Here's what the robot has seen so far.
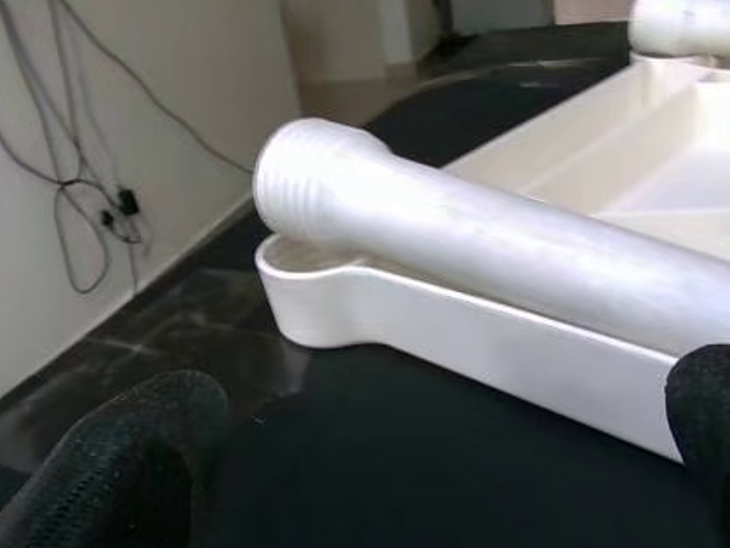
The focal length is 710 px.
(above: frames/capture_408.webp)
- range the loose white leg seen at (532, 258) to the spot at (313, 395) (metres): 0.10
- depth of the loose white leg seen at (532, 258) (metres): 0.21
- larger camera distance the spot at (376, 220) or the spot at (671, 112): spot at (671, 112)
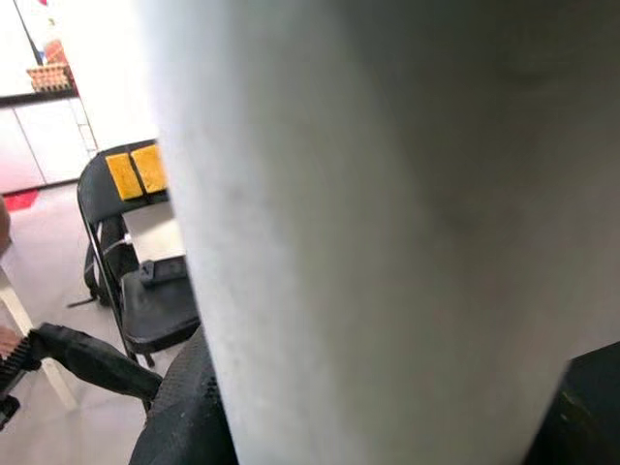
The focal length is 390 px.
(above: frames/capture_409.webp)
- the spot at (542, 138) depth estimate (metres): 0.04
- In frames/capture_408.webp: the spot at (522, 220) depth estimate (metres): 0.21
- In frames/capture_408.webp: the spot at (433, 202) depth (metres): 0.23
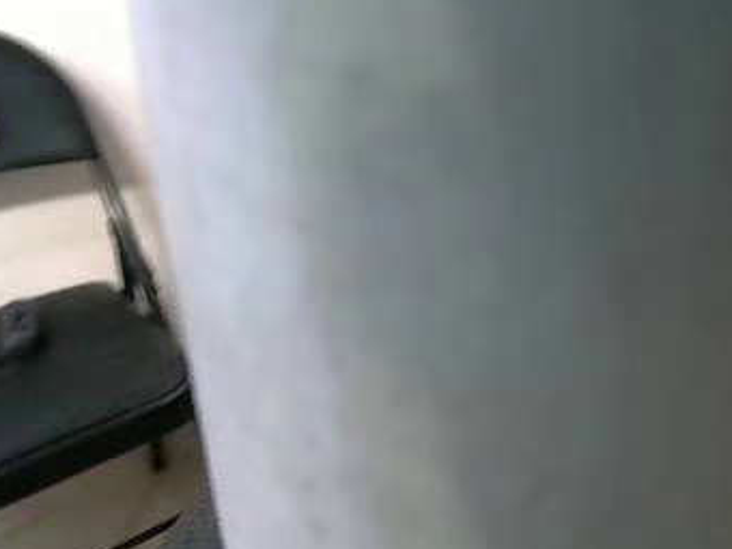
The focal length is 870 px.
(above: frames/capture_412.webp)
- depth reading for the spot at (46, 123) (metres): 0.94
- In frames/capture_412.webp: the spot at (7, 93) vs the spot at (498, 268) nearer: spot at (498, 268)
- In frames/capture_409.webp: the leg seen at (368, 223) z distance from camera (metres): 0.05
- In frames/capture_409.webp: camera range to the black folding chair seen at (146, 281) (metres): 0.94
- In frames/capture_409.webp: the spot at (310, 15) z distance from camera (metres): 0.04
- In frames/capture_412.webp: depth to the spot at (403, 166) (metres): 0.04
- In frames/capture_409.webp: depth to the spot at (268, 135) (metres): 0.04
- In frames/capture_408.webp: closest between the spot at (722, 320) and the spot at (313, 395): spot at (722, 320)
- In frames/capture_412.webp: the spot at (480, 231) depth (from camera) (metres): 0.04
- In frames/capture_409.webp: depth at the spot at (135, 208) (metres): 0.95
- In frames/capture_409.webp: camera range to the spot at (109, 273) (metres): 1.00
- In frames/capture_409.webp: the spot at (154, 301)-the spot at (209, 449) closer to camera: spot at (209, 449)
